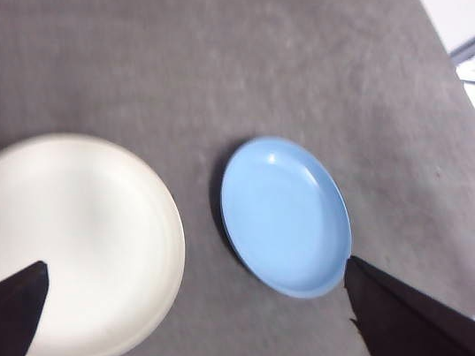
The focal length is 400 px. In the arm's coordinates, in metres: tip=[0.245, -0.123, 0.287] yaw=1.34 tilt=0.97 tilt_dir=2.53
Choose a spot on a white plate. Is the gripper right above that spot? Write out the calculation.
White plate: at (71, 201)
Spot straight below the gripper: (50, 352)
Offset right in the image ≈ -0.002 m
Offset up in the image ≈ 0.133 m
Image right, in the arm's axes = (cos(yaw), sin(yaw)) = (cos(1.34), sin(1.34)) = (0.229, 0.973)
Image up, in the arm's axes = (-sin(yaw), cos(yaw)) = (-0.973, 0.229)
Move = offset right · image right + offset up · image up = -0.002 · (0.229, 0.973) + 0.133 · (-0.973, 0.229) = (-0.130, 0.029) m
Goal = tip + move = (0.245, -0.123) + (-0.130, 0.029) = (0.115, -0.094) m
Length of the move = √((-0.130)² + 0.029²) = 0.133 m
Lined up (within 0.02 m)? 0.133 ≥ 0.02, so no
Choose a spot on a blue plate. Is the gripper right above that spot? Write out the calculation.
Blue plate: at (283, 206)
Spot straight below the gripper: (50, 352)
Offset right in the image ≈ 0.255 m
Offset up in the image ≈ 0.179 m
Image right, in the arm's axes = (cos(yaw), sin(yaw)) = (cos(1.34), sin(1.34)) = (0.229, 0.973)
Image up, in the arm's axes = (-sin(yaw), cos(yaw)) = (-0.973, 0.229)
Move = offset right · image right + offset up · image up = 0.255 · (0.229, 0.973) + 0.179 · (-0.973, 0.229) = (-0.116, 0.289) m
Goal = tip + move = (0.245, -0.123) + (-0.116, 0.289) = (0.129, 0.166) m
Length of the move = √((-0.116)² + 0.289²) = 0.311 m
Lined up (within 0.02 m)? 0.311 ≥ 0.02, so no
